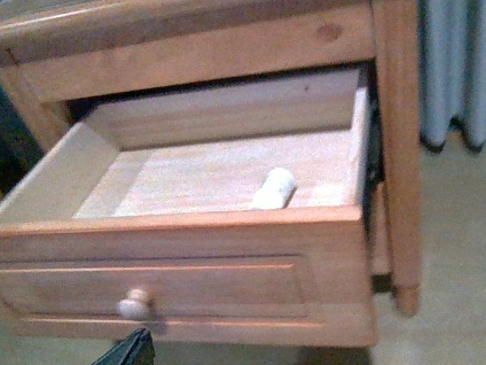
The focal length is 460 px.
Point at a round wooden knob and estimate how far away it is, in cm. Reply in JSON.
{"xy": [134, 308], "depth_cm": 35.5}
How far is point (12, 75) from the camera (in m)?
0.502
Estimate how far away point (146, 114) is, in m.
0.522
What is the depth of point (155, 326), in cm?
38.8
